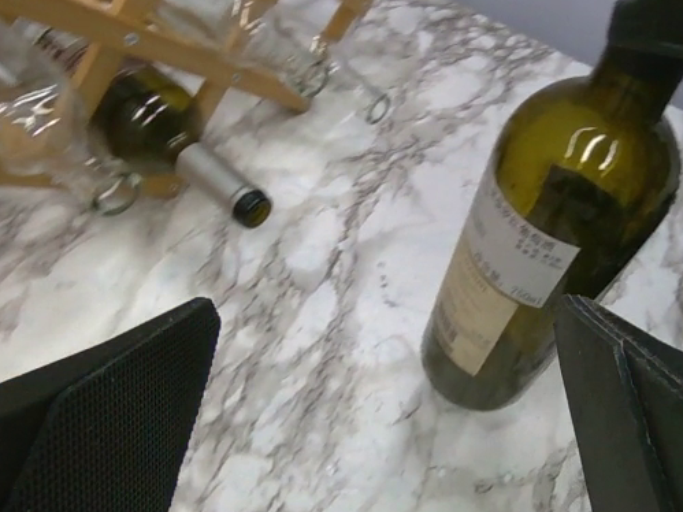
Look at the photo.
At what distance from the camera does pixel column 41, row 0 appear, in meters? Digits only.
0.328
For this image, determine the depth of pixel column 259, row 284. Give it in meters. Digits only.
0.473
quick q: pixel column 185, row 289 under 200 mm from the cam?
No.
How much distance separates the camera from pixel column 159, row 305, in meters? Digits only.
0.459
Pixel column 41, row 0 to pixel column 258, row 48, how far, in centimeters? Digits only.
13.1
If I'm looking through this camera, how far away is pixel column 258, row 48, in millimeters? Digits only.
412
